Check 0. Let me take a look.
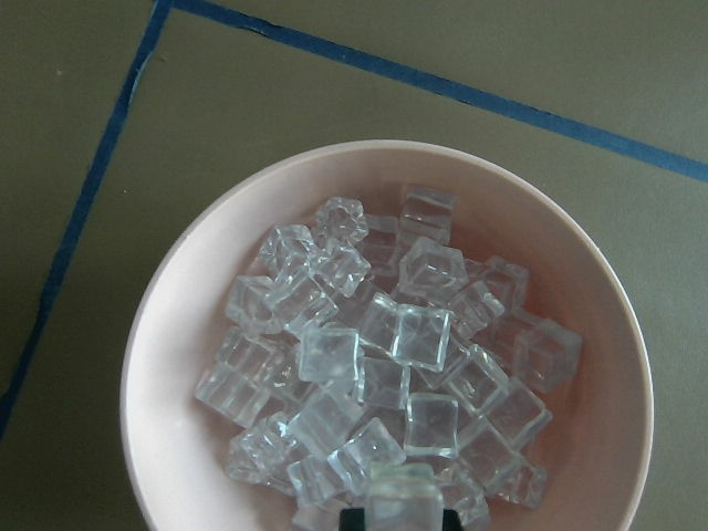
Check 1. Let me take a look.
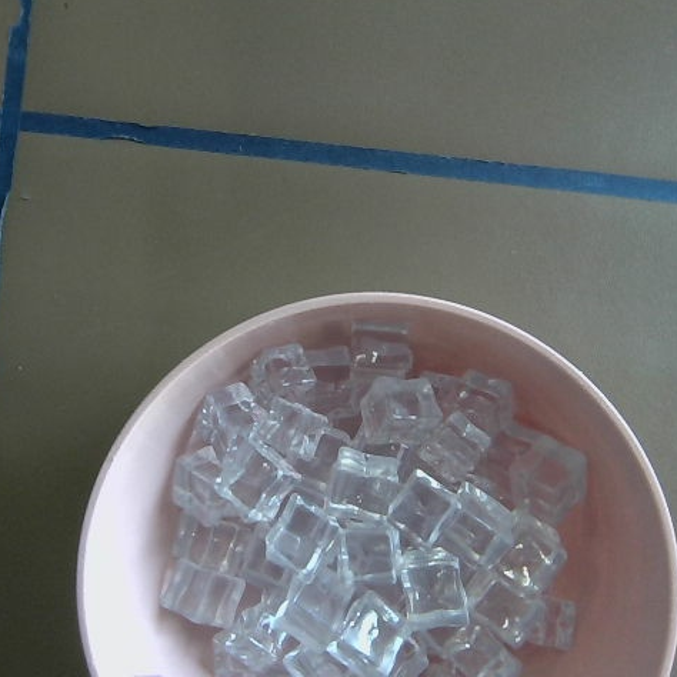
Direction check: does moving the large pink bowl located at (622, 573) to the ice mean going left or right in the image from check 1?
left

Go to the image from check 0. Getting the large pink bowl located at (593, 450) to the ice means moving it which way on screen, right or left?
left

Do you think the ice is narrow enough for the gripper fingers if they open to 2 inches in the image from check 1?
yes

